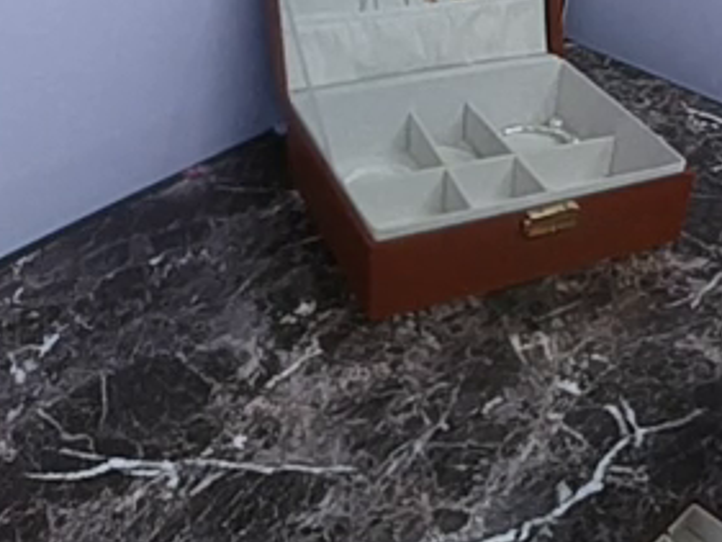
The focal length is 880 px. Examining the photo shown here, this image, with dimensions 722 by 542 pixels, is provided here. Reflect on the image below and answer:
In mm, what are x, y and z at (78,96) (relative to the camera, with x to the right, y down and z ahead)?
(-196, -116, 580)

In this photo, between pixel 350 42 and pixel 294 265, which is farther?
pixel 350 42

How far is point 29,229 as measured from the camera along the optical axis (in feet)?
1.97

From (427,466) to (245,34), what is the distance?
373 mm

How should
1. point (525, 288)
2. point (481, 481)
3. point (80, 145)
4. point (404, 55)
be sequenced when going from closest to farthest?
point (481, 481)
point (525, 288)
point (80, 145)
point (404, 55)

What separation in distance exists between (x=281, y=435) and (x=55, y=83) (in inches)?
11.22

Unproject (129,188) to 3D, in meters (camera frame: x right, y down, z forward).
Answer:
(-0.175, -0.059, 0.649)

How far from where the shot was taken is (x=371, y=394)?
0.48 meters

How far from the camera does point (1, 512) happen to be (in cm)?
41.3

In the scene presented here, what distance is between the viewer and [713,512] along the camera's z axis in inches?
16.09

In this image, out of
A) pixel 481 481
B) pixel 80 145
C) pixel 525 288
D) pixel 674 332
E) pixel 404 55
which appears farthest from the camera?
pixel 404 55

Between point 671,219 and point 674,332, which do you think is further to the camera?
point 671,219

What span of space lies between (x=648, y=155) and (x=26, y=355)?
0.43 m

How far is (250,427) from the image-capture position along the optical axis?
1.517ft

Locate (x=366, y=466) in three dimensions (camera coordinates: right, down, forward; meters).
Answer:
(0.002, 0.099, 0.442)

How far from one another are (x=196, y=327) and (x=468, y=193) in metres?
0.21

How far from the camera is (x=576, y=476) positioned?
0.43 m

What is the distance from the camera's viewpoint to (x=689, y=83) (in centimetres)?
85.0

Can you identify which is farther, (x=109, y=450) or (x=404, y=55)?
(x=404, y=55)

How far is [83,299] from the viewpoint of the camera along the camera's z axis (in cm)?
54.0

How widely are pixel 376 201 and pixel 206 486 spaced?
0.23 meters

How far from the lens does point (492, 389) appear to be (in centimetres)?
48.2

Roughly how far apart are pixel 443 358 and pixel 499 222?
0.09 metres
